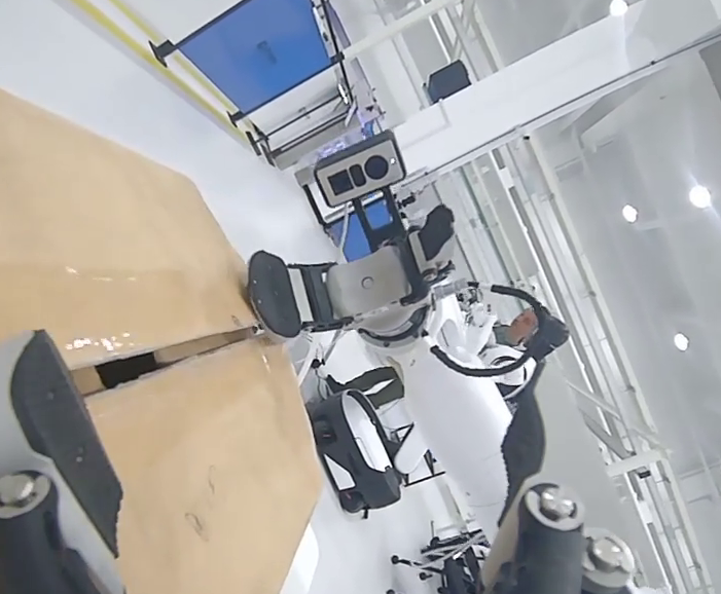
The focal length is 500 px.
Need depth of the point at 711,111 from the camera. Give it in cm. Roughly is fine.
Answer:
It's roughly 740cm from the lens.
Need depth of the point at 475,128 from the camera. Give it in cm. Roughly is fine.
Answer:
It's roughly 682cm from the lens.
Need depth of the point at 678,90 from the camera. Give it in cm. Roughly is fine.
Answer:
It's roughly 763cm from the lens.
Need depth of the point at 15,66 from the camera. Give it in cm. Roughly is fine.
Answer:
It's roughly 160cm from the lens.
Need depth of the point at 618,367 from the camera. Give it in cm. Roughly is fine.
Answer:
It's roughly 826cm from the lens.
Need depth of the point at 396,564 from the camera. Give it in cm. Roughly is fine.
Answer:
It's roughly 333cm from the lens.
